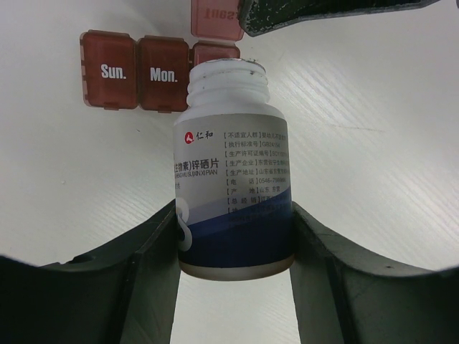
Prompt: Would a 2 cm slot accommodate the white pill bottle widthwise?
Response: No.

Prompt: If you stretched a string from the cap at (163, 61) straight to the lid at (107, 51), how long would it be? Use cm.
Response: 3 cm.

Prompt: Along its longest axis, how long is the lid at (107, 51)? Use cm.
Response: 4 cm.

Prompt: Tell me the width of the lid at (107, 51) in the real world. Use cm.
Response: 3 cm.

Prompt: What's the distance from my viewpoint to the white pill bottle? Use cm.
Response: 10 cm.

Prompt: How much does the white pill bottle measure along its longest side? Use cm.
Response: 8 cm.

